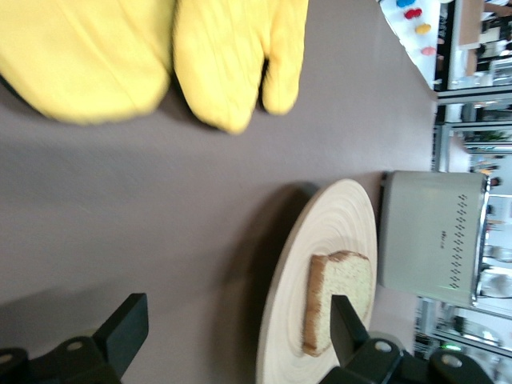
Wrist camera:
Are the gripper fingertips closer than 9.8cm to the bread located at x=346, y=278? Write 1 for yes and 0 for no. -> 0
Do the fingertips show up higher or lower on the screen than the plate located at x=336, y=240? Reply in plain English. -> The fingertips are lower in the shot.
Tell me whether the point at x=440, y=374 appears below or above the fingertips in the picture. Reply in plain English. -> The point at x=440, y=374 appears below the fingertips in the picture.
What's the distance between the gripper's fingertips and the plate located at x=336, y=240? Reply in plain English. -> About 23.7cm straight-line.
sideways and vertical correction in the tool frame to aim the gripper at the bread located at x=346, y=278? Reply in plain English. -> Shift 11.5cm right and 5.6cm down.
